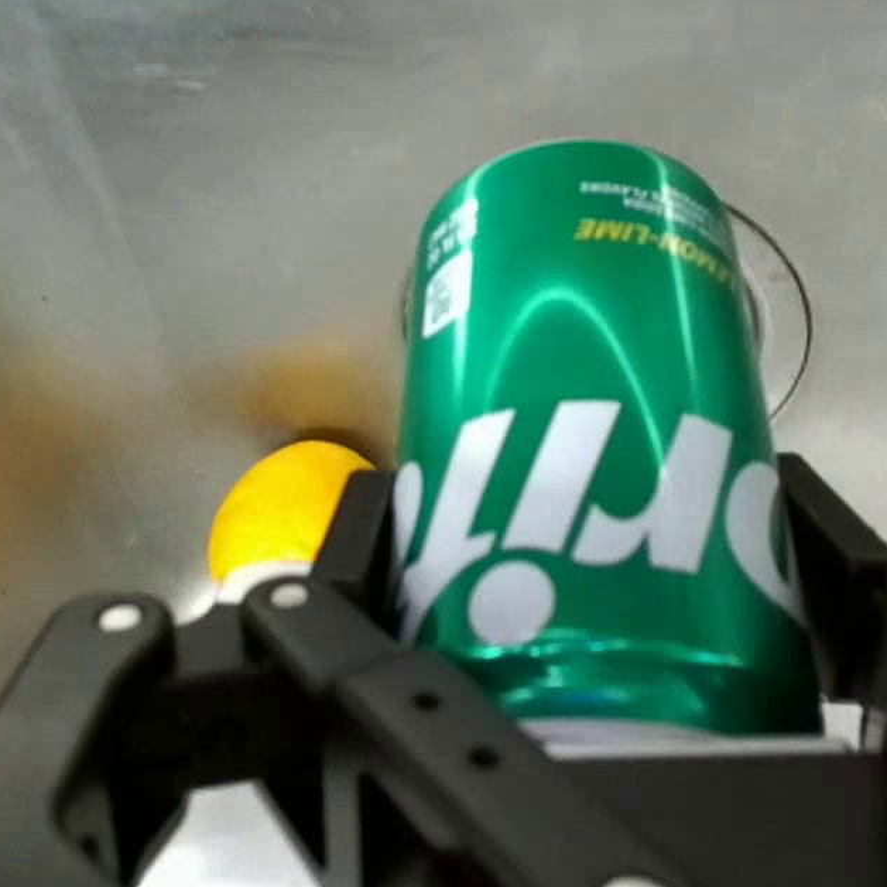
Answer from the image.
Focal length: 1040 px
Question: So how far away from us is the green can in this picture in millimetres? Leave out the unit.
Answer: 133

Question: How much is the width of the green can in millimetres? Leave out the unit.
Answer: 49

